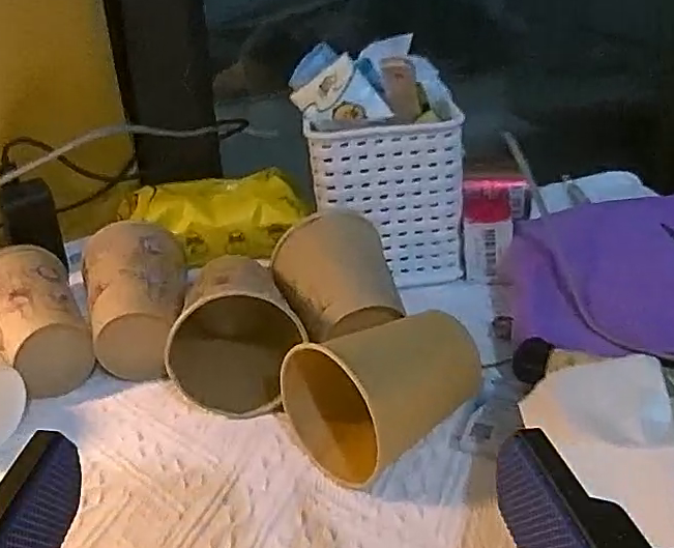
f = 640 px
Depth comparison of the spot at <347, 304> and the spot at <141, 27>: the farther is the spot at <141, 27>.
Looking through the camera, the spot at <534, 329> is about 34.1 cm away.
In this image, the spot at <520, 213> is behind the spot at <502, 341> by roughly 5.6 cm.
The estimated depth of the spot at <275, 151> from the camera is 51.8 cm.
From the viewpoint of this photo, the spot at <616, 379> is 25.2 cm away.
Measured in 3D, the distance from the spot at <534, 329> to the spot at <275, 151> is 27.2 cm.
